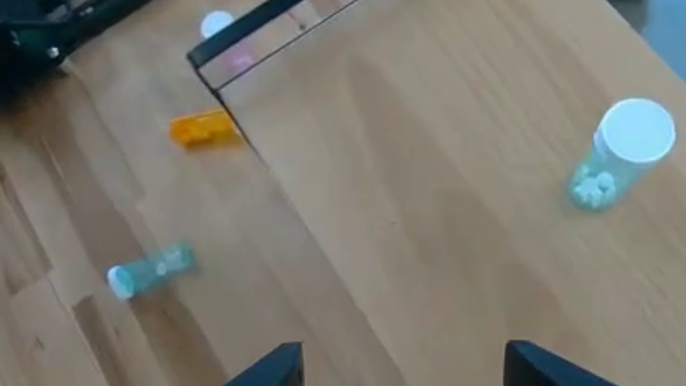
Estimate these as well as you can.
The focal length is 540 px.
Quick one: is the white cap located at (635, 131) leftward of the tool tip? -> no
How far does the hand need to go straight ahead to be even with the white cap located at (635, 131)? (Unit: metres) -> 0.11
